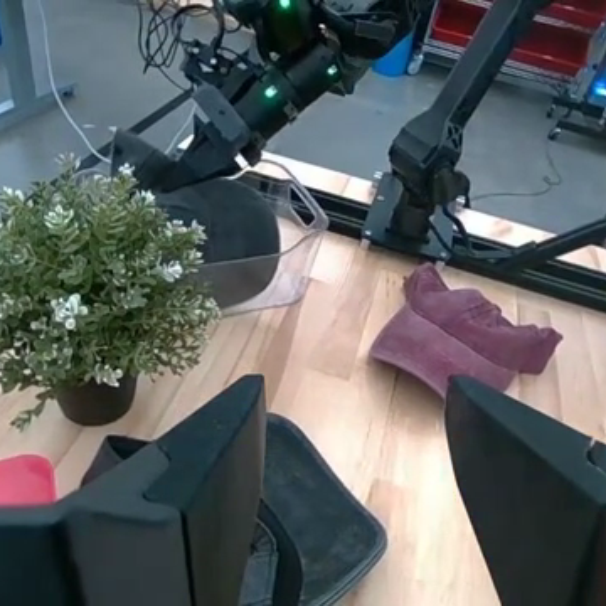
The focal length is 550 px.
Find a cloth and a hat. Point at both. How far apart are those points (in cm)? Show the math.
Cloth: at (448, 337), depth ≈ 59.0 cm
Hat: at (216, 202), depth ≈ 55.5 cm
Offset in the image plane ≈ 28.2 cm
Depth offset = 59.0 - 55.5 = 3.5 cm
Straight-line distance = √(offset in the image plane² + depth offset²) = √(28.2² + 3.5²) = 28.4 cm
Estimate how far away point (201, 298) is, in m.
0.43
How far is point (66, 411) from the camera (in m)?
0.48
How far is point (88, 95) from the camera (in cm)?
316.4
